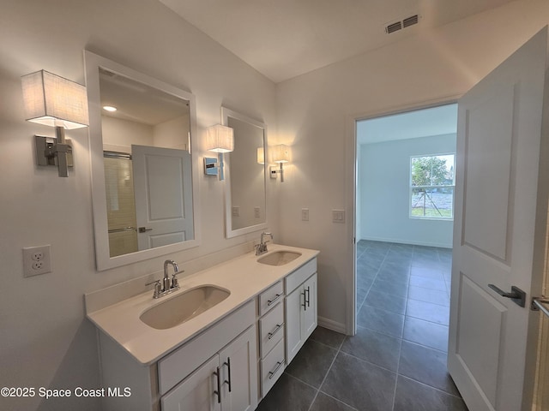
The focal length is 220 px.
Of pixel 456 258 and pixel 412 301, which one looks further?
pixel 412 301

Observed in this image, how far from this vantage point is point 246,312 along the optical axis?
1237 millimetres

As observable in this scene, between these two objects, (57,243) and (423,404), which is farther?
(423,404)

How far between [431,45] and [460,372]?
2.41m

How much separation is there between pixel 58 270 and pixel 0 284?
0.56ft

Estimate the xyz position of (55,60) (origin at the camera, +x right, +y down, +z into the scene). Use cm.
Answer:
(-102, -67, 100)

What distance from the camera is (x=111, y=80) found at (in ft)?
3.91

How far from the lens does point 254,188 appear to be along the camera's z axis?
2.21 meters

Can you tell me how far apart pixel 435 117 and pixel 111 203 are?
4852 mm

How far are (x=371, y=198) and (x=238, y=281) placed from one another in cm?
548

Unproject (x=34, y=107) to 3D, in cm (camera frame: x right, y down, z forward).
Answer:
(-96, -39, 86)

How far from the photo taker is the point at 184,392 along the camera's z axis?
92cm

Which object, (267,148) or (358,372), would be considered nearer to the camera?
(358,372)

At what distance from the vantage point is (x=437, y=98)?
1.67m

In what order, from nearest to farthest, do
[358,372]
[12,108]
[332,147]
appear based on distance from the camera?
[12,108] → [358,372] → [332,147]

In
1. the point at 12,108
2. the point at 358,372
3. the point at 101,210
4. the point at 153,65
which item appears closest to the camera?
the point at 12,108

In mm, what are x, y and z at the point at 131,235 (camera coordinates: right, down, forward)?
(-850, 176, 1286)

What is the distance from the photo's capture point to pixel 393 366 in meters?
1.78

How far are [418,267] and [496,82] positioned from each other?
141 inches

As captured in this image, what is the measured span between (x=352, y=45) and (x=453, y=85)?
856 mm

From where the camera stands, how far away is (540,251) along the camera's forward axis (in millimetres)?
902

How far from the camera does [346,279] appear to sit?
2.16 metres

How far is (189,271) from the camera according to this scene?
155cm
